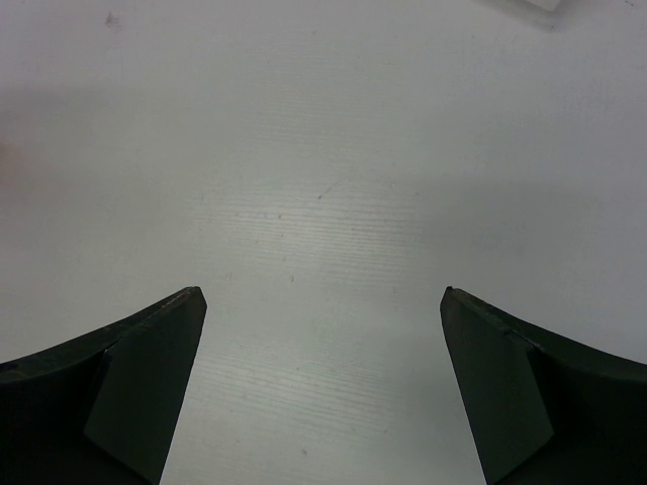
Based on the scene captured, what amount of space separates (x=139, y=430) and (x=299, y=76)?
0.30 meters

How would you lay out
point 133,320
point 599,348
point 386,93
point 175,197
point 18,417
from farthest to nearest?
point 175,197
point 386,93
point 599,348
point 133,320
point 18,417

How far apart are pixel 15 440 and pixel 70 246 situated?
0.35m

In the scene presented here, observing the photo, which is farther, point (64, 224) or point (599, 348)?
point (64, 224)

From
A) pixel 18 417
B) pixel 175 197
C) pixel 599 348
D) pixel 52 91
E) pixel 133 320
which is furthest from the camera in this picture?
pixel 52 91

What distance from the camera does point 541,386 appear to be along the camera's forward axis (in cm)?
7.9

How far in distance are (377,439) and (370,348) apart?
0.214 ft

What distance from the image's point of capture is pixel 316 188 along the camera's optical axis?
31.8cm

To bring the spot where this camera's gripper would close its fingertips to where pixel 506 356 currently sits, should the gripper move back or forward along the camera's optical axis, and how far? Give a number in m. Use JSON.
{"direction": "back", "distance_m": 0.055}

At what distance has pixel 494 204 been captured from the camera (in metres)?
0.29

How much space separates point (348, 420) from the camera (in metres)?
0.29

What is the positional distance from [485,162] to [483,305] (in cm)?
20.7

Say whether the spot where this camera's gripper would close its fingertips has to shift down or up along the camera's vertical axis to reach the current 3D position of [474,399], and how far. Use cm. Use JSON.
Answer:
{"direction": "down", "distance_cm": 2.5}

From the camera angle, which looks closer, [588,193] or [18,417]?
[18,417]

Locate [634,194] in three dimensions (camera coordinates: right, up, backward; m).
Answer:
(0.217, 0.032, -0.272)

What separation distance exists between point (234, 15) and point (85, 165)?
0.19 metres

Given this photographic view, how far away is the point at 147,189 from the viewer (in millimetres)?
348

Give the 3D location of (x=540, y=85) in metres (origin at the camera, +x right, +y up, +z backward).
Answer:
(0.163, 0.115, -0.292)

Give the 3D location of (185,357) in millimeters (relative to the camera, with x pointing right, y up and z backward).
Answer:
(-44, -38, -130)

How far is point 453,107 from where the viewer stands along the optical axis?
30.3 cm

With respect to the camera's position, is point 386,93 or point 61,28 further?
point 61,28

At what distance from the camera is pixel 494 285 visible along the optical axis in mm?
284

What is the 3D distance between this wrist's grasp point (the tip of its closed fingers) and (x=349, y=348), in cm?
16.3

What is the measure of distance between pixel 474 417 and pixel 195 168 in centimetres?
29.5

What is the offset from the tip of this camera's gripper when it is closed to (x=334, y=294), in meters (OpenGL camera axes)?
(0.011, -0.020, -0.157)

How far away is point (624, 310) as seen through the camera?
0.27 metres

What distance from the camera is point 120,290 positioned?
0.34 meters
